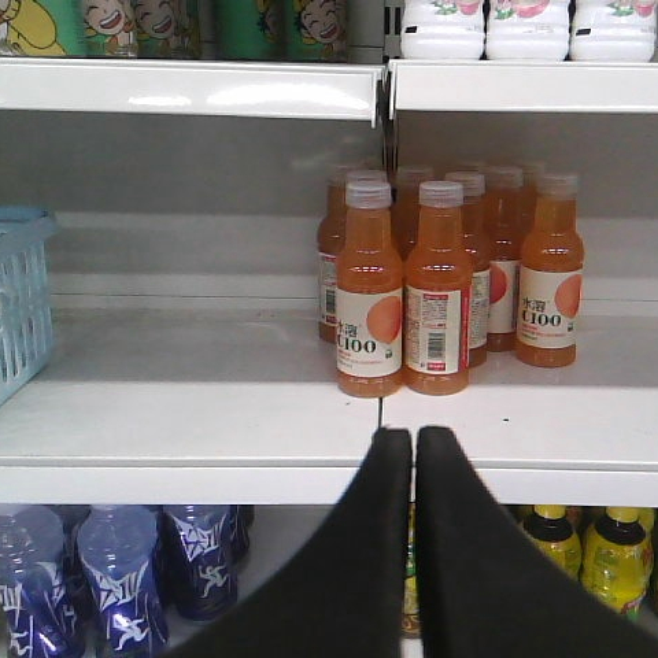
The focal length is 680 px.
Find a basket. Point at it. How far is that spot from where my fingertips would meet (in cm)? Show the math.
Where the fingertips would meet: at (411, 478), depth ≈ 12.0 cm
Basket: at (11, 302), depth ≈ 60.1 cm
Forward = object depth - fingertip depth = 60.1 - 12.0 = 48.1 cm
Right of the fingertips ≈ -34.9 cm
Down from the fingertips ≈ -3.6 cm
Distance = √(forward² + right² + down²) = √(48.1² + (-34.9)² + (-3.6)²) = 59.5 cm
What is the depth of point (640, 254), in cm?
83.9
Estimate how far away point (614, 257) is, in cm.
84.0
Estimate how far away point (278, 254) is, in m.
0.83
